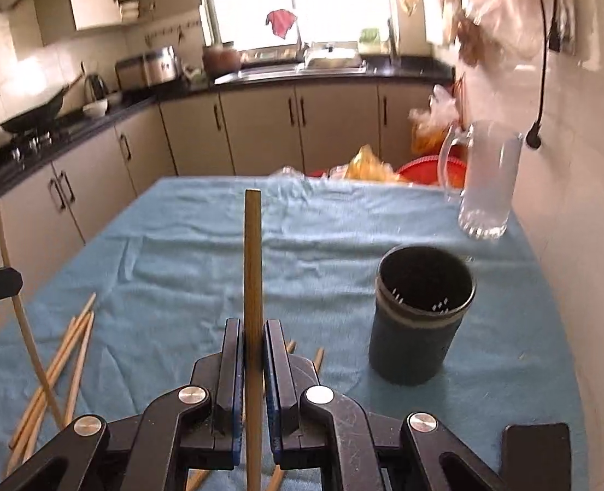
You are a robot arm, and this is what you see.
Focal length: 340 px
**Tell which is farther away: point (122, 28) or point (462, 414). Answer in JSON.**
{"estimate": "point (122, 28)"}

**Tell which is farther away: point (159, 18) or point (98, 114). Answer in JSON.**
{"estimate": "point (159, 18)"}

**Tell which is farther away: point (98, 12) or point (326, 11). Answer in JSON.**
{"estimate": "point (326, 11)"}

**What is the Euclidean distance between point (98, 114) and point (326, 11), in m? Answer in JSON.**
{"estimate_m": 1.39}

